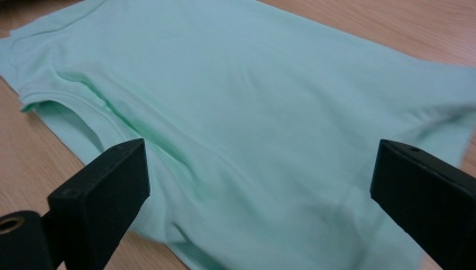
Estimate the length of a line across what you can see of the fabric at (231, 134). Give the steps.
True size ≈ 26.3 cm
Endpoints: (57, 133), (470, 136)
Apparent size = √((470 − 57)² + (136 − 133)²) = 413 px
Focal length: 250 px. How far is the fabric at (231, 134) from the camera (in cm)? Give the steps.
Distance = focal length × true size / apparent size = 250 × 26.3 / 413 = 15.9 cm
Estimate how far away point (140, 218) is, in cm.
12.6
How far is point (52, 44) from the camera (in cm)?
21.8
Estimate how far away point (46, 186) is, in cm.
14.4
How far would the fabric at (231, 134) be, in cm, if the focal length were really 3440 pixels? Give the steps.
Distance = focal length × true size / apparent size = 3440 × 26.3 / 413 = 219.1 cm
